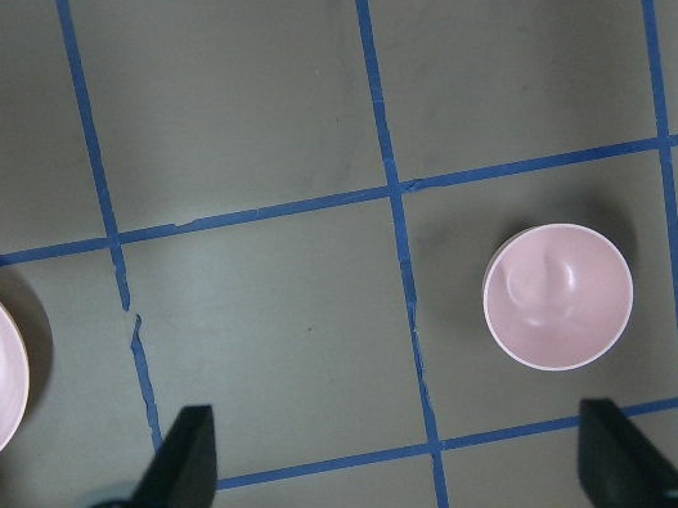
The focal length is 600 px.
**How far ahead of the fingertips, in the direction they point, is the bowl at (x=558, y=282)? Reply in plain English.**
Along the gripper's pointing direction, the bowl at (x=558, y=282) lies ahead of the fingertips by 36.3cm.

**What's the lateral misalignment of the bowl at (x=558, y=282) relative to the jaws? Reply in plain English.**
I need to move sideways to line up with the bowl at (x=558, y=282), and the move is 17.0cm right.

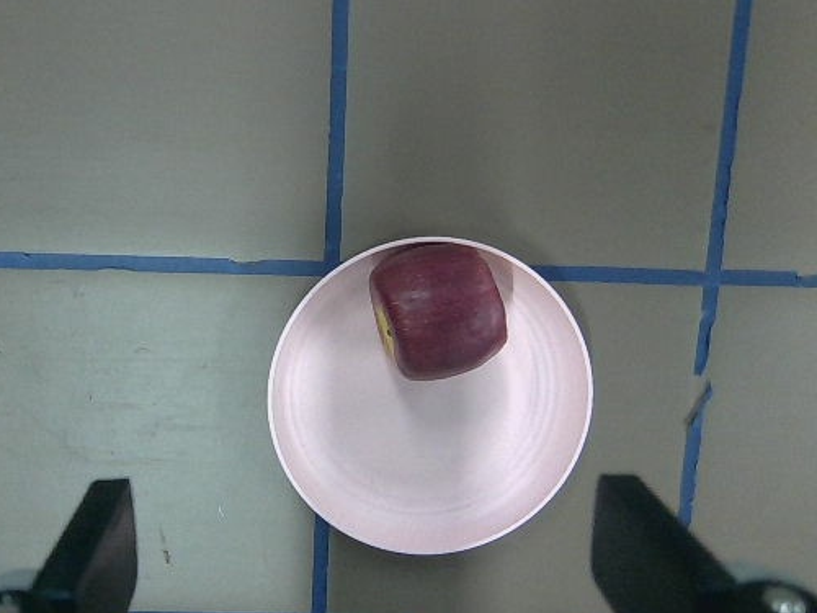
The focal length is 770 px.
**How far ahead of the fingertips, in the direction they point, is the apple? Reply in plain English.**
Along the gripper's pointing direction, the apple lies ahead of the fingertips by 25.4cm.

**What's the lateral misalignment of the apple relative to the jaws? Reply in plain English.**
I need to move sideways to line up with the apple, and the move is 5.2cm right.

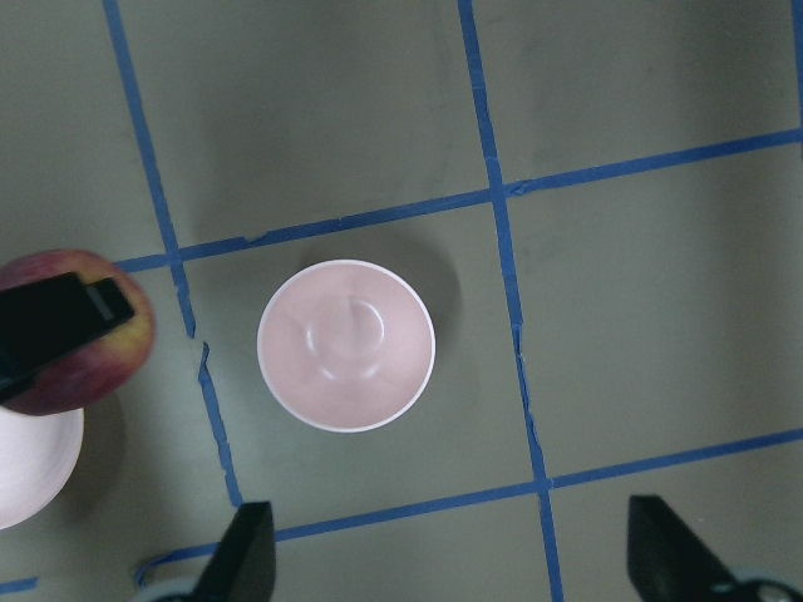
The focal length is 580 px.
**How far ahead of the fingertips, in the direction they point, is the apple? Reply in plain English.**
Along the gripper's pointing direction, the apple lies ahead of the fingertips by 13.4cm.

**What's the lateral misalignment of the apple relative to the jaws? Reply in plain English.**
I need to move sideways to line up with the apple, and the move is 17.9cm left.

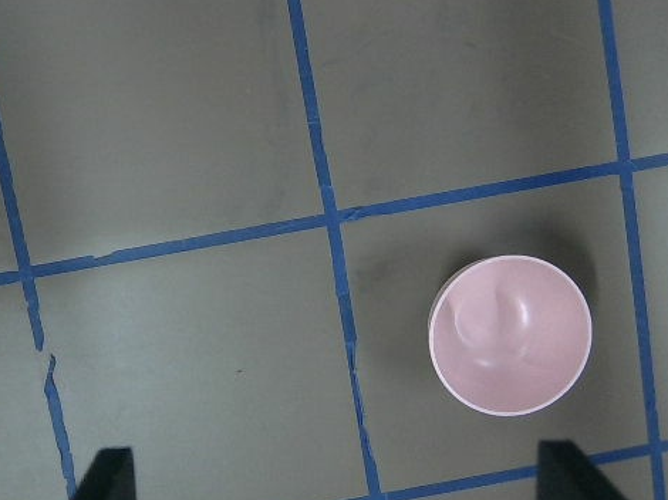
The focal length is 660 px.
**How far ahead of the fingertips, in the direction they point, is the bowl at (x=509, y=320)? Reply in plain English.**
Along the gripper's pointing direction, the bowl at (x=509, y=320) lies ahead of the fingertips by 36.9cm.

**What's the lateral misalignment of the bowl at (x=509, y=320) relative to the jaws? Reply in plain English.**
I need to move sideways to line up with the bowl at (x=509, y=320), and the move is 16.7cm right.

